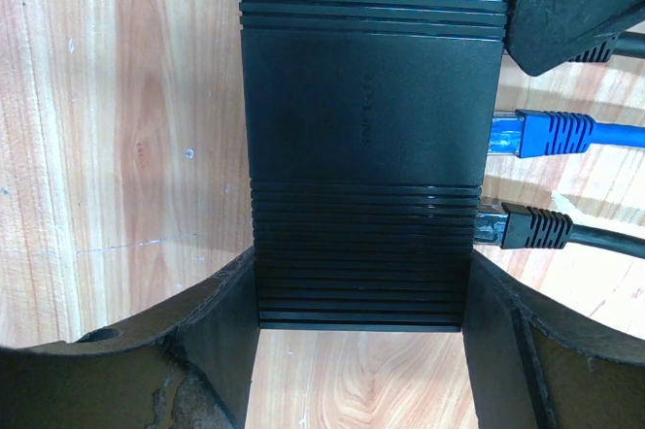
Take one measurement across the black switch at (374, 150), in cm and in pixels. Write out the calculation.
True size: about 6.4 cm
Edge pixels: (249, 150), (488, 150)
Apparent size = 488 - 249 = 239 px
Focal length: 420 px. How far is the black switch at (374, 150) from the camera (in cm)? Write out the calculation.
Depth = focal length * true size / apparent size = 420 * 6.4 / 239 = 11.2 cm
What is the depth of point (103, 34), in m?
0.123
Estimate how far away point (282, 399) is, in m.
0.181
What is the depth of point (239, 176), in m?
0.142
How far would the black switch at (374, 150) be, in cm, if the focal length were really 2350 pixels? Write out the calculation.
Depth = focal length * true size / apparent size = 2350 * 6.4 / 239 = 62.9 cm
